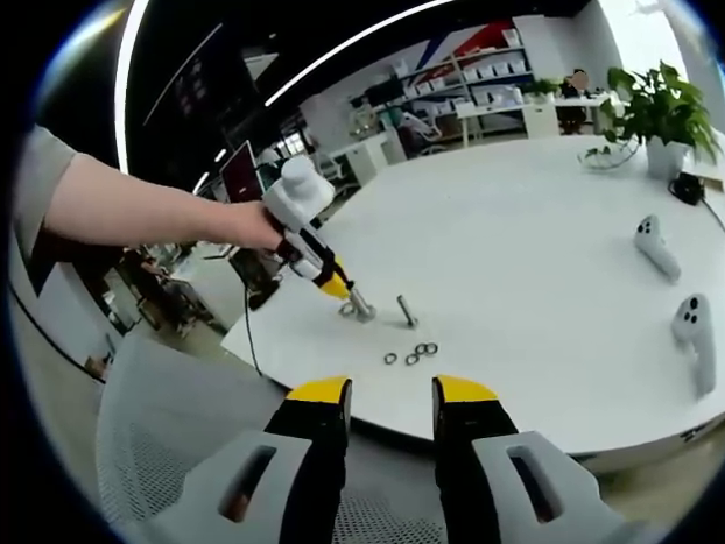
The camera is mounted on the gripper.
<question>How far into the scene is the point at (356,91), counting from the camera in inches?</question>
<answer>183.1</answer>
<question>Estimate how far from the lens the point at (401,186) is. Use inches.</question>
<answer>35.3</answer>
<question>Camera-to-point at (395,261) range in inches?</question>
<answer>20.1</answer>
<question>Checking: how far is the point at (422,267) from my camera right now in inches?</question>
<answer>17.9</answer>
